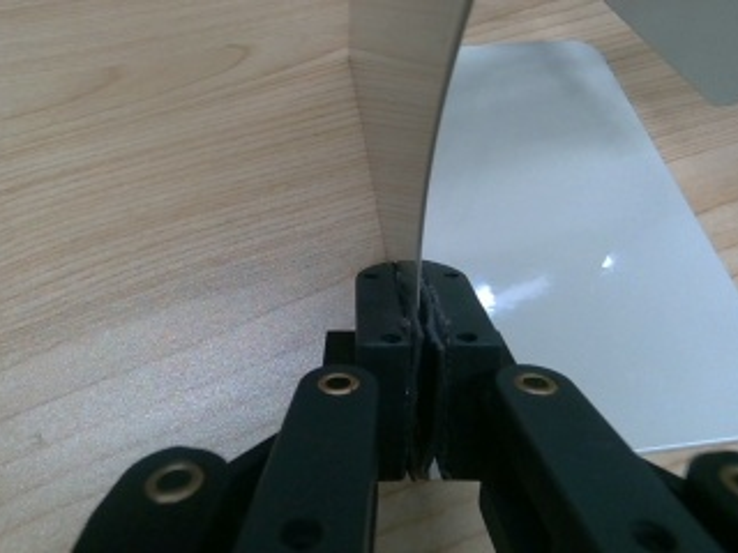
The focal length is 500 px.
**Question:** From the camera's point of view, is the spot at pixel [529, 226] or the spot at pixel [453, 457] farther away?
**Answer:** The spot at pixel [529, 226].

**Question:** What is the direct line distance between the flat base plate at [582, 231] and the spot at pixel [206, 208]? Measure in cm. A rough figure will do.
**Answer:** 10 centimetres.

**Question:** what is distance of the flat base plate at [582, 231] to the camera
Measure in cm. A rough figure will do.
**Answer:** 13 centimetres.

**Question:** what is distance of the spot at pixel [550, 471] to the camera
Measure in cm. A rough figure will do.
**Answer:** 5 centimetres.

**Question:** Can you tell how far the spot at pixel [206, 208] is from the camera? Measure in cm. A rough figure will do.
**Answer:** 13 centimetres.

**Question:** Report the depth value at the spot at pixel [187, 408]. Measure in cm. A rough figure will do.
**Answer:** 10 centimetres.

